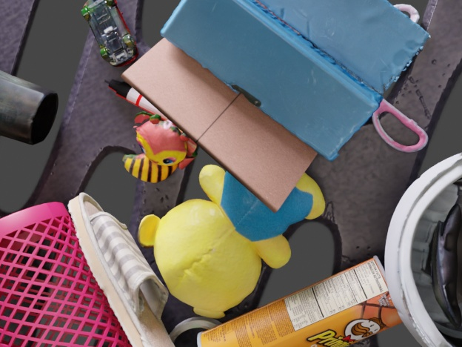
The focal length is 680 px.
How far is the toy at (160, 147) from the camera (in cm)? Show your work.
Endpoints: (134, 128), (197, 147)
Actual size: about 7.6 cm
Size in the image = sqrt((197 - 134)^2 + (147 - 128)^2) = 66 px
Depth = focal length * actual size / size in the image = 680 * 7.6 / 66 = 78.3 cm
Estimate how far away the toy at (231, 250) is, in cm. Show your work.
Endpoints: (170, 293), (310, 176)
Actual size: about 20.4 cm
Size in the image = sqrt((310 - 170)^2 + (293 - 176)^2) = 182 px
Depth = focal length * actual size / size in the image = 680 * 20.4 / 182 = 76.2 cm
